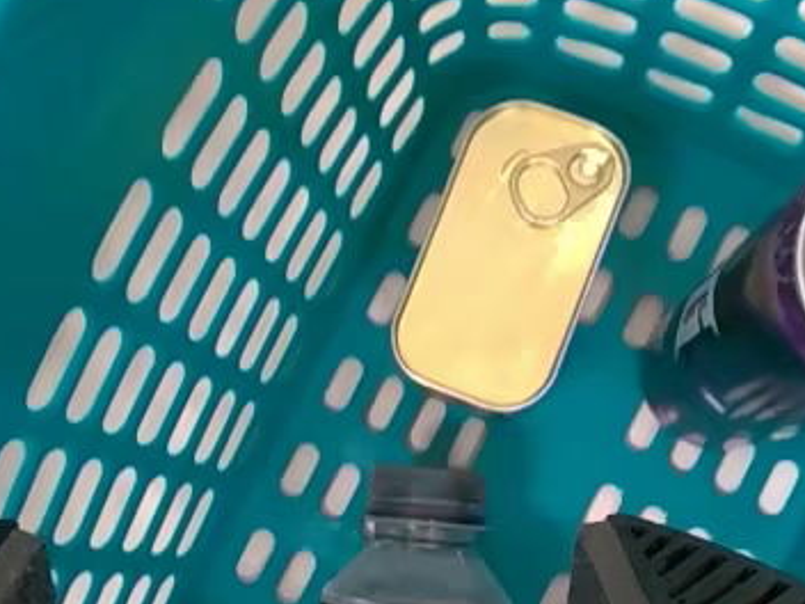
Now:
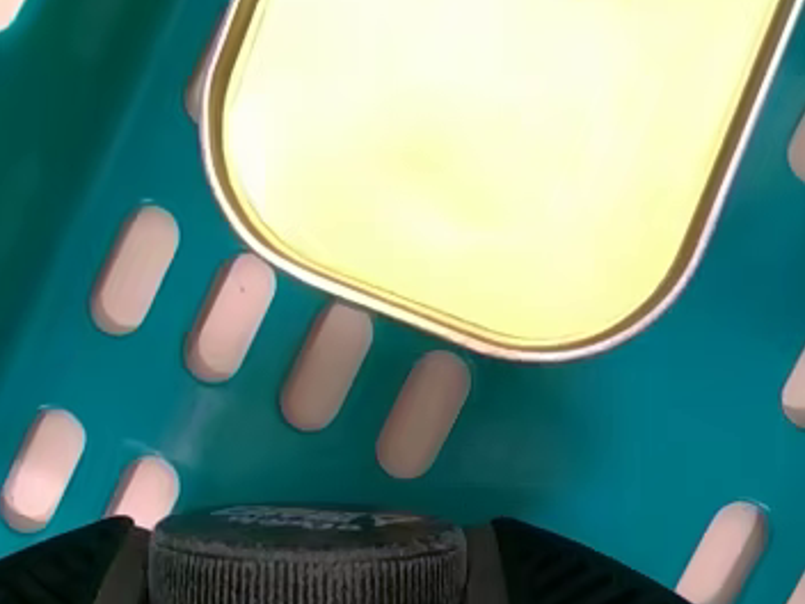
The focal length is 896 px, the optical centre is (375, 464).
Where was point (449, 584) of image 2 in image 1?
[474, 490]
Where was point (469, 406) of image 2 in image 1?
[486, 440]
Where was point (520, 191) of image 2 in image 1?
[496, 354]
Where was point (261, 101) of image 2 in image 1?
[412, 326]
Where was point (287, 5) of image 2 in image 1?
[420, 296]
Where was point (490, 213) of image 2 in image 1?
[487, 362]
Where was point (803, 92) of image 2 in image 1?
[626, 311]
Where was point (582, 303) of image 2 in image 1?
[518, 391]
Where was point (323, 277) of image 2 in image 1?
[431, 383]
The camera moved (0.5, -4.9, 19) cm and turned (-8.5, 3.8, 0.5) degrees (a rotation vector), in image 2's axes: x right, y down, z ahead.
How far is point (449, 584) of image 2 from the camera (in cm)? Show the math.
Match in image 1: (474, 490)
Lens distortion: small
Corrected for the turn = (474, 490) rotated by (8.5, -3.8, -0.5) degrees = (414, 356)
Parallax in y = 356 − 584 = -228 px
Pixels from centre = 356 − 464 = -108 px
Depth = (focal length × move down − pixels from centre × move ahead) / parallax = (896 × (-4.9) − (-108) × 19) / (-228) = (-4390.4 − (-2052)) / (-228) = -2338.4 / (-228) = 10.3 cm
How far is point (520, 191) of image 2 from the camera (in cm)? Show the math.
Match in image 1: (496, 354)
Lens distortion: small
Corrected for the turn = (496, 354) rotated by (8.5, -3.8, -0.5) degrees = (437, 216)
Parallax in x = 437 − 520 = -83 px
Pixels from centre = 437 − 375 = 62 px
Depth = (focal length × move right − pixels from centre × move ahead) / parallax = (896 × 0.5 − 62 × 19) / (-83) = (448 − 1178) / (-83) = -730 / (-83) = 8.8 cm
